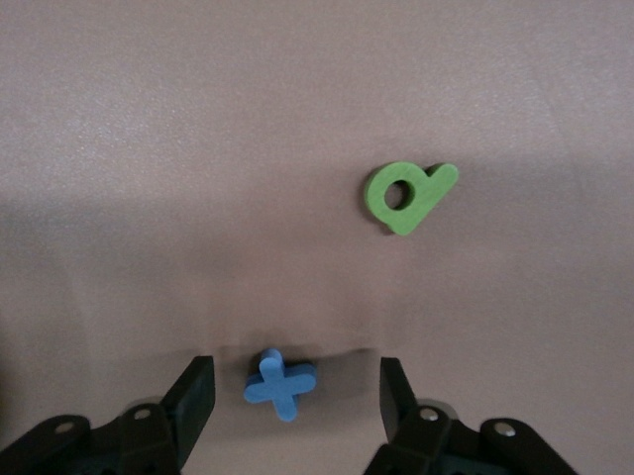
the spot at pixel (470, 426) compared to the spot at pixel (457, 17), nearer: The spot at pixel (457, 17)
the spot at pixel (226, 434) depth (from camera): 0.167 m
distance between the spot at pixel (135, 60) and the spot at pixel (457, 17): 0.117 m
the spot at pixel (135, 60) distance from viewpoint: 0.137 m
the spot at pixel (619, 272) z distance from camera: 0.156 m
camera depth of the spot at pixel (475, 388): 0.165 m
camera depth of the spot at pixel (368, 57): 0.139 m
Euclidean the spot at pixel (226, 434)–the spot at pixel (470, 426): 0.107 m
